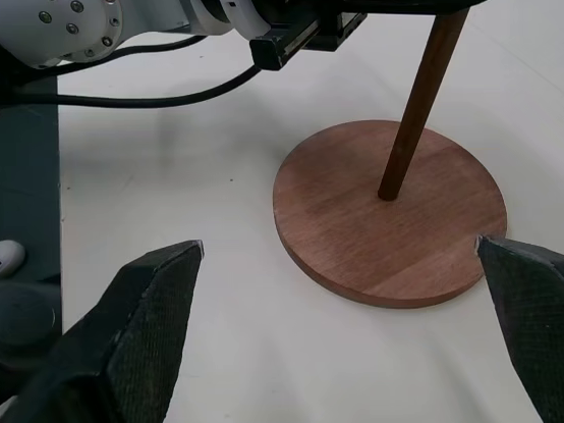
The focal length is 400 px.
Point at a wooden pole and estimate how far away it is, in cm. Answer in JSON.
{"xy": [445, 32], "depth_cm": 15.9}
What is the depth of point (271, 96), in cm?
32.2
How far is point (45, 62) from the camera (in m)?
0.215
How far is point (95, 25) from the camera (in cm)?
20.3
